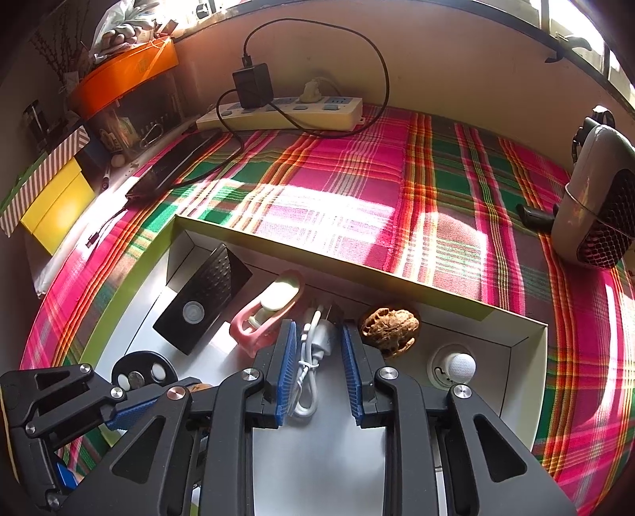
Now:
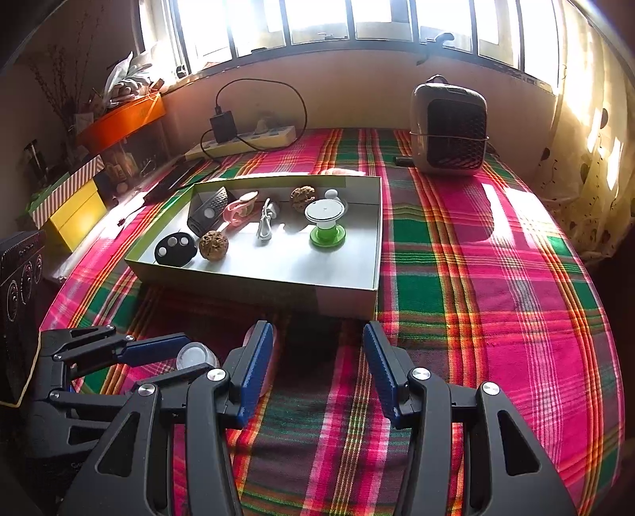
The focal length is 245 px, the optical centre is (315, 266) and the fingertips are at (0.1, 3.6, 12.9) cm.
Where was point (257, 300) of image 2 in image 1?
out of view
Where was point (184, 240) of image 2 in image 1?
[157, 371]
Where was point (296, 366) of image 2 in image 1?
out of view
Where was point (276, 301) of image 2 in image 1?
out of view
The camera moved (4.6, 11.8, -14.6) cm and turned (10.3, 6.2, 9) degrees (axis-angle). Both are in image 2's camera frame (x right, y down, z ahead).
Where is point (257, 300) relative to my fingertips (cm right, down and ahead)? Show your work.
In image 1: out of view, so can't triangulate
Depth by eye ≈ 17.6 cm
Right of the camera = (x - centre x) × depth / focal length = (257 - 315) × 17.6 / 245 = -4.2 cm
Down from the camera = (y - centre y) × depth / focal length = (300 - 266) × 17.6 / 245 = 2.4 cm
From the fingertips = (right, down, depth) - fingertips = (-4.2, 2.4, 17.6) - (0.1, 3.6, 12.9) = (-4.3, -1.2, 4.7) cm
Would the fingertips close on that exact spot? no
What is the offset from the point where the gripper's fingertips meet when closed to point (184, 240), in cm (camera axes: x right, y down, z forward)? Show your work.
In image 1: (157, 371)
Lens distortion: too large to triangulate
Depth by eye ≈ 22.7 cm
Right of the camera ≈ -13.6 cm
Down from the camera ≈ -2.7 cm
From the fingertips = (right, down, depth) - fingertips = (-13.6, -2.7, 22.7) - (0.1, 3.6, 12.9) = (-13.7, -6.3, 9.8) cm
Would the fingertips close on that exact spot? no
